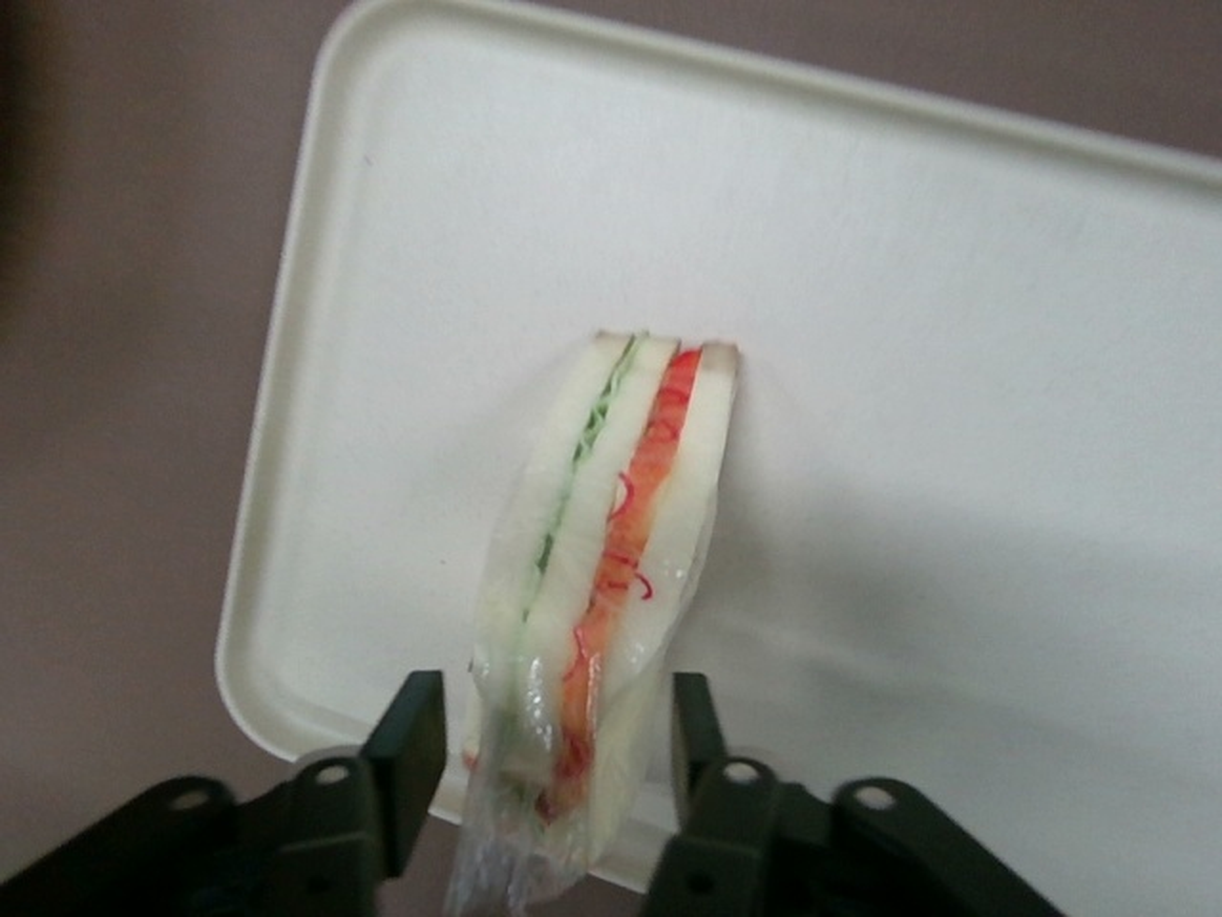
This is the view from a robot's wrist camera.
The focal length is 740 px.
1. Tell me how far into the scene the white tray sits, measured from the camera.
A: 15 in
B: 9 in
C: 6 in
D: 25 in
B
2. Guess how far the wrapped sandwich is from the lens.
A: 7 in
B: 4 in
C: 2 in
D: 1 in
A
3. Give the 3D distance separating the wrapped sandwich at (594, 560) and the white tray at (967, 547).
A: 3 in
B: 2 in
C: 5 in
C
